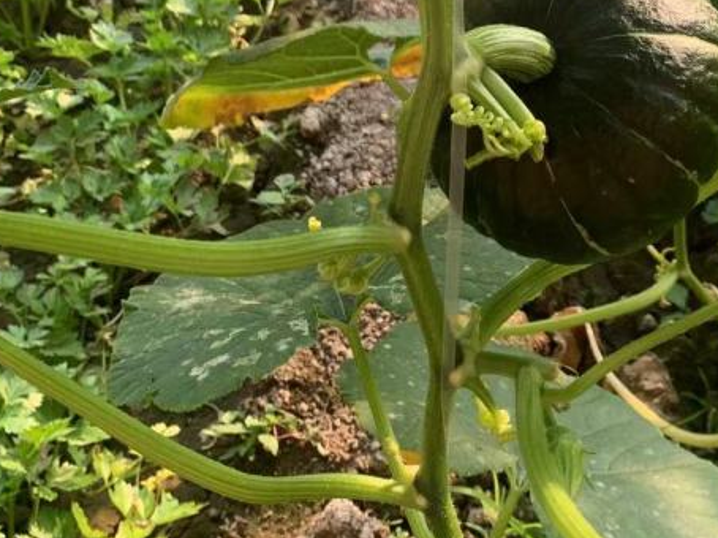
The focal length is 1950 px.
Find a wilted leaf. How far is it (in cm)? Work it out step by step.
Position in the image: (283, 73)
Opposite edges: (163, 114), (413, 30)
Size in the image = sqrt((413 - 163)**2 + (114 - 30)**2) = 264 px
Physical size ~ 11.8 cm
Depth = focal length * physical size / size in the image = 1950 * 11.8 / 264 = 87.2 cm
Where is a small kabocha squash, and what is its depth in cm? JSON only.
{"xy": [601, 103], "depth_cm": 83.2}
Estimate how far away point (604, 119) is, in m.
0.827
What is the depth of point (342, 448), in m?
1.271
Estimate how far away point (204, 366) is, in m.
0.876
